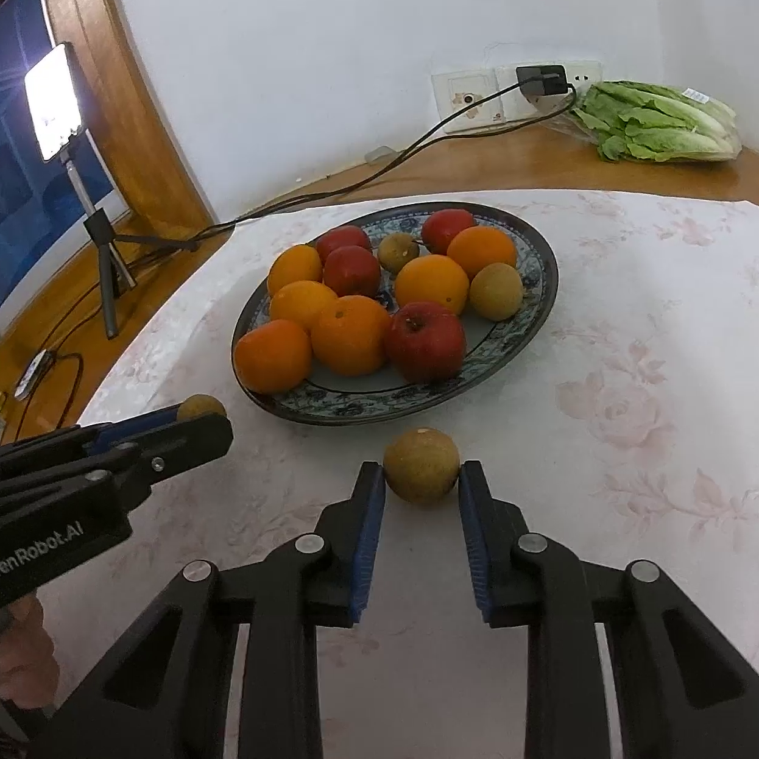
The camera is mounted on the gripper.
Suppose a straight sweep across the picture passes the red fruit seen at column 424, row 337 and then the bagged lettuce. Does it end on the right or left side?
right
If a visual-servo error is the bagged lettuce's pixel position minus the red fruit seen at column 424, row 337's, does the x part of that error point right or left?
right
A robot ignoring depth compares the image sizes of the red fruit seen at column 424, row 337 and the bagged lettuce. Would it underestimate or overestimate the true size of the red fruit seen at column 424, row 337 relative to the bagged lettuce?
overestimate
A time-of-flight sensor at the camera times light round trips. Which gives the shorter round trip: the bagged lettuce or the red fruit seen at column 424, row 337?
the red fruit
